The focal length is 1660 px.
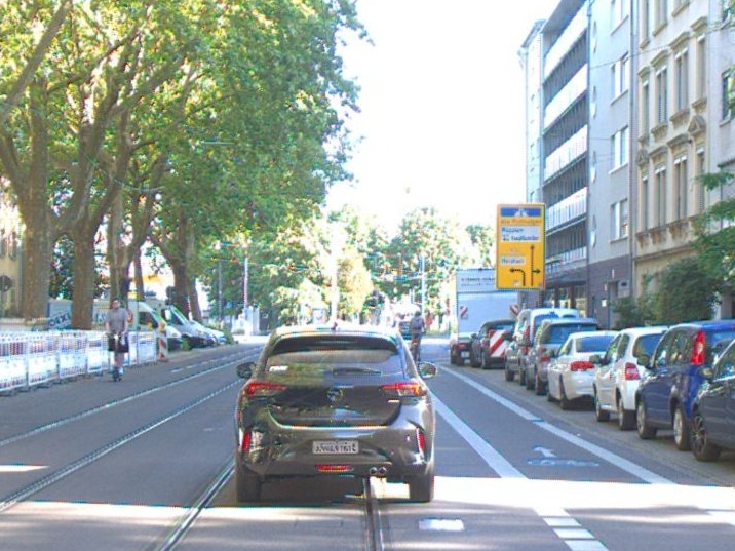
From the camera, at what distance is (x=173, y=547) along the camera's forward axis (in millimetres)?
11388

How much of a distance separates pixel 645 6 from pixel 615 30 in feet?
22.8

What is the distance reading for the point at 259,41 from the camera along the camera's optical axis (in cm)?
5673

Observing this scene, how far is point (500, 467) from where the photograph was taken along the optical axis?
56.4 ft

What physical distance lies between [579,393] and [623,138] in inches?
1509

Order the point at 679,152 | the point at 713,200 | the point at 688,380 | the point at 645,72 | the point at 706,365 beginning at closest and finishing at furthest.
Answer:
the point at 706,365 < the point at 688,380 < the point at 713,200 < the point at 679,152 < the point at 645,72

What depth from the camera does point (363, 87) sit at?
6602 centimetres

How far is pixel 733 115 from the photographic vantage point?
1648 inches

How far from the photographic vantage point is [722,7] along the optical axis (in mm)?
48571

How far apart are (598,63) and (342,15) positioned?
19.5 m

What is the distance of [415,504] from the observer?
1358 centimetres

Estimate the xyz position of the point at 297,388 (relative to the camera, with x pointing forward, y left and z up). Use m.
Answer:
(13.23, 0.56, -0.86)

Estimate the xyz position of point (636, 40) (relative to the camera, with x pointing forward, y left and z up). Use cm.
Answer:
(6349, -1034, 859)

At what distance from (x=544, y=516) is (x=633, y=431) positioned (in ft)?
36.7

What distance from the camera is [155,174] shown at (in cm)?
7612

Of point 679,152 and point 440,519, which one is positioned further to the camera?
point 679,152

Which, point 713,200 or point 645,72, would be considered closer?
point 713,200

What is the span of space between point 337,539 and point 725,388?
701 cm

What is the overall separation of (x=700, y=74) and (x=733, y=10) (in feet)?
33.9

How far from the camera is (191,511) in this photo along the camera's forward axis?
518 inches

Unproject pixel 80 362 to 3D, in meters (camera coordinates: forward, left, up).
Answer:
(43.57, 7.51, -2.17)

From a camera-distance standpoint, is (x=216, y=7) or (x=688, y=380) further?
(x=216, y=7)

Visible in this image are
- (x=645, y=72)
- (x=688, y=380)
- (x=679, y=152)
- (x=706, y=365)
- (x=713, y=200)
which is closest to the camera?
(x=706, y=365)
